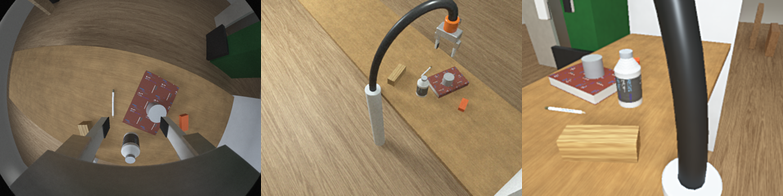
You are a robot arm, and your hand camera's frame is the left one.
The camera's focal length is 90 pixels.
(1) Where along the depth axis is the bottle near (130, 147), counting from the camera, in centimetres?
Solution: approx. 26.5 cm
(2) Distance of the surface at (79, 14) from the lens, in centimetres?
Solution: approx. 92.2 cm
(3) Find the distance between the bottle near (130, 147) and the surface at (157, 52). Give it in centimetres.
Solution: approx. 103.6 cm
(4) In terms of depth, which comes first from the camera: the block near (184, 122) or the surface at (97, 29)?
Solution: the block near (184, 122)
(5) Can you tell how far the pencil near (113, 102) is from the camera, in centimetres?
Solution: approx. 34.7 cm
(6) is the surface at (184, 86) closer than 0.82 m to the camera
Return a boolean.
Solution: true
